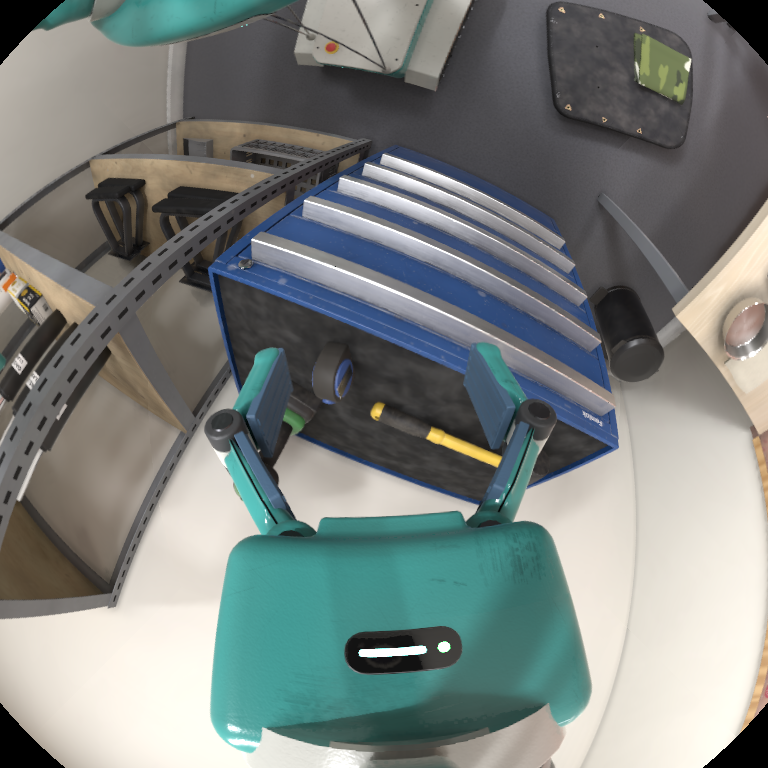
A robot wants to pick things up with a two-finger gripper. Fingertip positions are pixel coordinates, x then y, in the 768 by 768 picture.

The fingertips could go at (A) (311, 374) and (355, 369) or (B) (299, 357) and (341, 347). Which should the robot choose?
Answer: A

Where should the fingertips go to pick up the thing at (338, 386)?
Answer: [[306, 364], [359, 381]]

